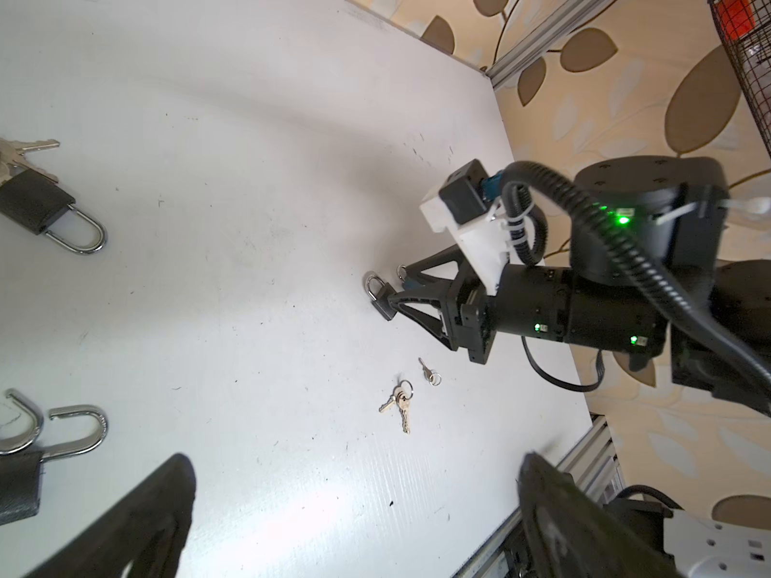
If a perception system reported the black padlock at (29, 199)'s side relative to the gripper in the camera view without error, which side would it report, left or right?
Left
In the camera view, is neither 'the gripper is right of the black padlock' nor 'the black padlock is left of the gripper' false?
Yes
